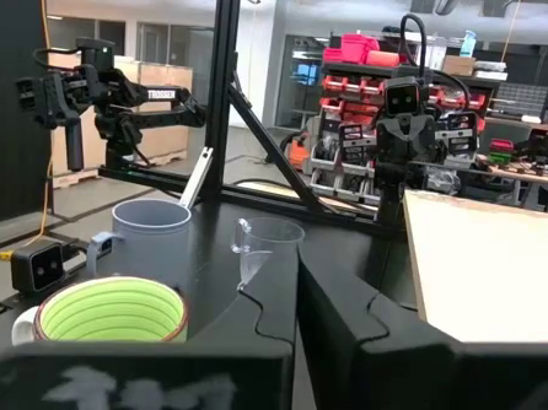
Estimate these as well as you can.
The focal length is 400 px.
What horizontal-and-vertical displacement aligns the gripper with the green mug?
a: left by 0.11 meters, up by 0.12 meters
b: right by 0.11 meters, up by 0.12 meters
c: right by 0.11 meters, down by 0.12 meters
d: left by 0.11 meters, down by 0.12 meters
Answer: d
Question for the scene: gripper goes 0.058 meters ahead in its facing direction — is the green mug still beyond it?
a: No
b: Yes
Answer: b
